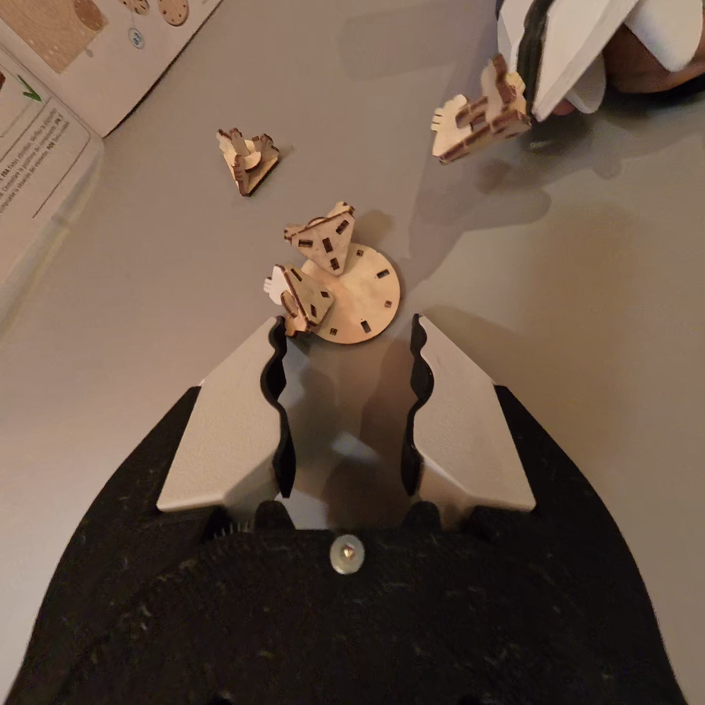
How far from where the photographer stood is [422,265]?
0.513ft

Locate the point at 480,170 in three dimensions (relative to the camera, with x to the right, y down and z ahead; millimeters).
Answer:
(71, -101, 164)

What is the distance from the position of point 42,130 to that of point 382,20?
0.195 meters

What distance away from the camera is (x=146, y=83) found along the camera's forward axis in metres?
0.168

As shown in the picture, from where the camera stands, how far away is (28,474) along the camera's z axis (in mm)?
141

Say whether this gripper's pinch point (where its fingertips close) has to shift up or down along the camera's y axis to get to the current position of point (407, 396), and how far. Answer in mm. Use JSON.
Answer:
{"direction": "down", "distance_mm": 36}

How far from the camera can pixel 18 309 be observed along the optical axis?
15.3cm

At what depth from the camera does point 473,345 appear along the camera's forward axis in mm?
150

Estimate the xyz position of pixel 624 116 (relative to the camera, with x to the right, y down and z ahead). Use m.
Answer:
(0.154, -0.134, 0.168)

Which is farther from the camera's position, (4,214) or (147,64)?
(147,64)

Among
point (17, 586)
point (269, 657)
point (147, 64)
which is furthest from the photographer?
point (147, 64)

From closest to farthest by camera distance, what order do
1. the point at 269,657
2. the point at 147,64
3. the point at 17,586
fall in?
the point at 269,657 < the point at 17,586 < the point at 147,64

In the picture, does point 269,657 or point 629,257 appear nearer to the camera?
point 269,657

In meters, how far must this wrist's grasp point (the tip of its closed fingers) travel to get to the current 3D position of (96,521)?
0.117

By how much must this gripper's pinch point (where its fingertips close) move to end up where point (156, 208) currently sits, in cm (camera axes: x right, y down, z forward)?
(-10.7, -6.4, 0.9)

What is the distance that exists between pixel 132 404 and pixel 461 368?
154 millimetres

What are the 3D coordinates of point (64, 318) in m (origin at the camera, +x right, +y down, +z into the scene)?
(-0.148, -0.017, 0.152)

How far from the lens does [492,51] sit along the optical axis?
6.89 inches

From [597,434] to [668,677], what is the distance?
126 millimetres

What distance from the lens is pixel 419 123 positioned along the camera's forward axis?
16.8 centimetres

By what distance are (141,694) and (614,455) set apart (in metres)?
0.184

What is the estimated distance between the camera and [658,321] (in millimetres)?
151

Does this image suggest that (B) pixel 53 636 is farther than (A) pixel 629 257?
No

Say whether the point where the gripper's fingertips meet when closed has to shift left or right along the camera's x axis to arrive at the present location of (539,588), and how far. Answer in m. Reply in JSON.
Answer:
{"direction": "right", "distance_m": 0.029}

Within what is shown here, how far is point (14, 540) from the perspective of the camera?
13.7 cm

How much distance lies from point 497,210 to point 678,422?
0.138 meters

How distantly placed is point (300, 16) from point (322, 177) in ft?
0.355
